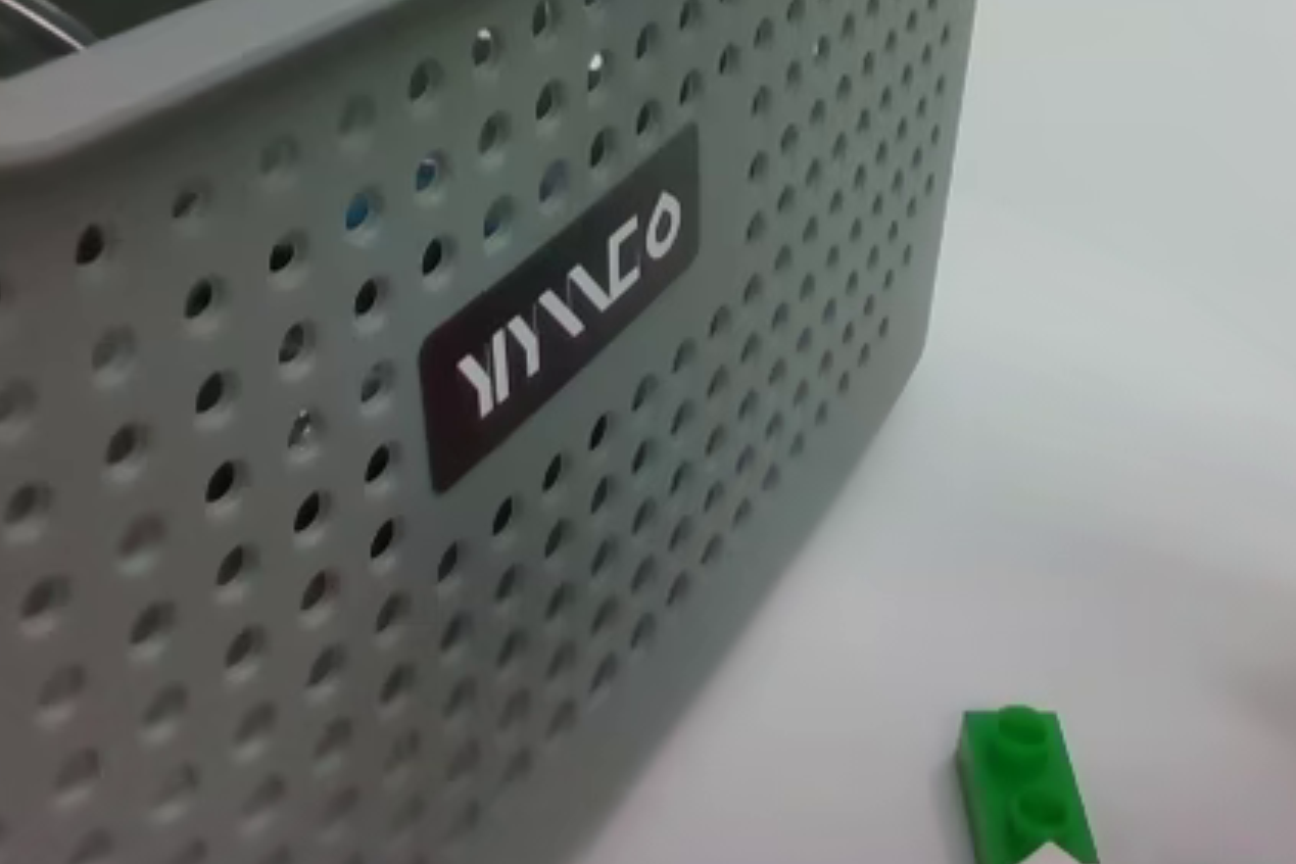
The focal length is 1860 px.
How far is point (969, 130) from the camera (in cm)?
50.6
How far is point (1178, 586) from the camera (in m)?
0.342
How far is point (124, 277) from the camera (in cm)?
15.5
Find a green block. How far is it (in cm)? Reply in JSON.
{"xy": [1018, 785], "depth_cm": 28.8}
